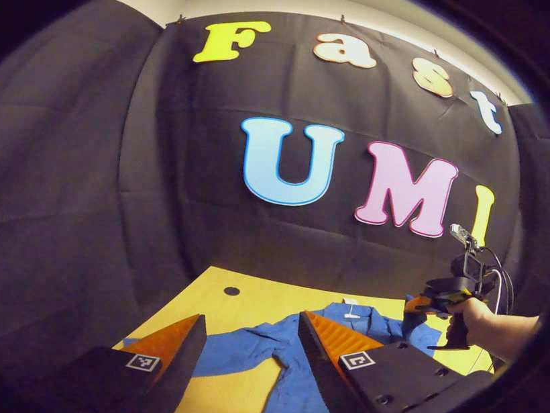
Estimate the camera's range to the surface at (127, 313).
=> 57.5 centimetres
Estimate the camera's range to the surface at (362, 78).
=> 57.2 centimetres
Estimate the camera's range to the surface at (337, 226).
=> 68.9 centimetres
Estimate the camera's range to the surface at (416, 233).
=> 65.4 centimetres
